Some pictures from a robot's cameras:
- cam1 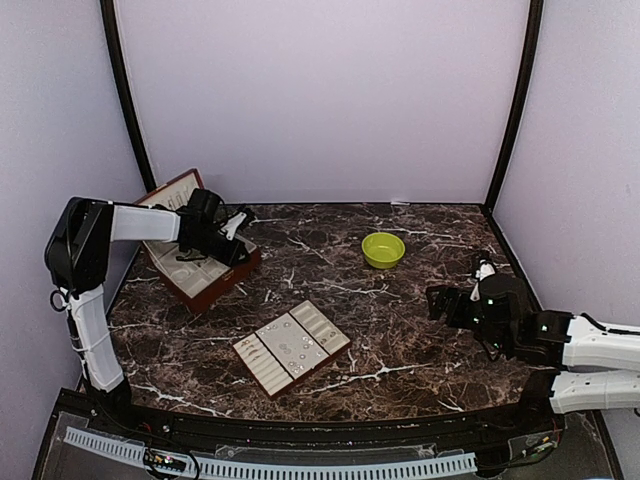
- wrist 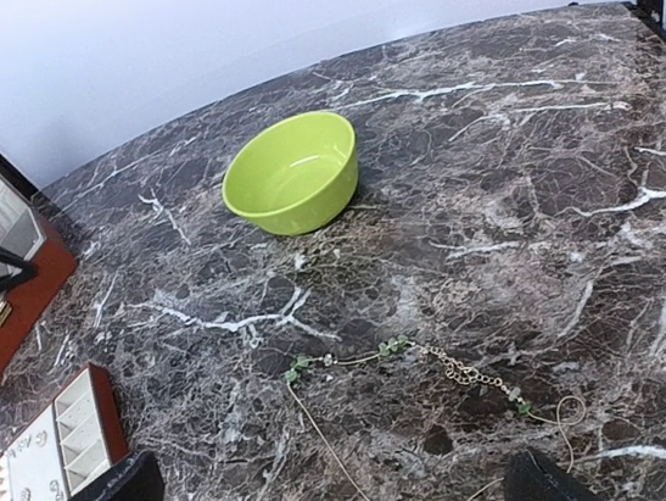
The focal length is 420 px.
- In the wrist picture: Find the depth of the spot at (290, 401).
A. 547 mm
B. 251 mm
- B
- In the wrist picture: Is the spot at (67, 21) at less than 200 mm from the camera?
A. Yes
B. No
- B
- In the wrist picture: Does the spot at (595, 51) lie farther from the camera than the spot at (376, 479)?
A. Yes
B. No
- A
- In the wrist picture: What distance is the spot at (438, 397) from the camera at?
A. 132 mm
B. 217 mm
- B
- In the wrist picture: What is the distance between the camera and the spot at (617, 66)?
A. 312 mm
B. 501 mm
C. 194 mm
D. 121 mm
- A
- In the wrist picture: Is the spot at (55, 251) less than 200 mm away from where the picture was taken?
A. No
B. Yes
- A
